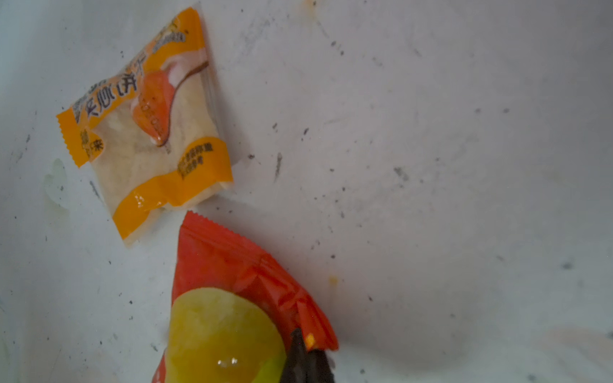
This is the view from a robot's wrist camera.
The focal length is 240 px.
range to the red-orange packet at <228, 316>	90 mm
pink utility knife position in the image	pink utility knife not found
orange-and-white sachet (x, y)	<147, 127>
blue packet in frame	NO
